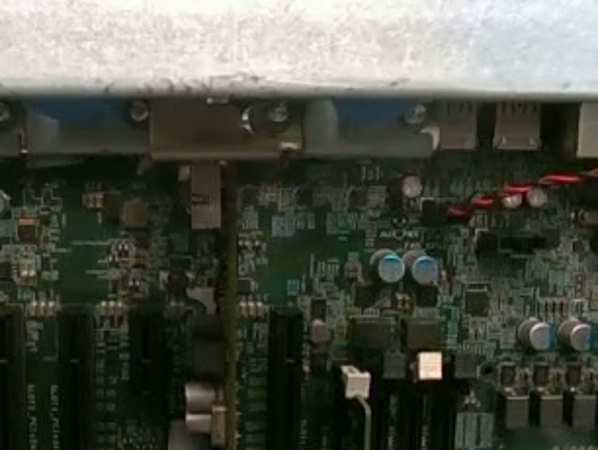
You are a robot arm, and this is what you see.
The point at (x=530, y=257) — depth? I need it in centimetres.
~24.1 centimeters

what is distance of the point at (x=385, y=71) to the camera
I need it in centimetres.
~7.6 centimeters

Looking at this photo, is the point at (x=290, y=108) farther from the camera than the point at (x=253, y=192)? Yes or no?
No

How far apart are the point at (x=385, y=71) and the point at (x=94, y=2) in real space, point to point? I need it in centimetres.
~2.9 centimeters

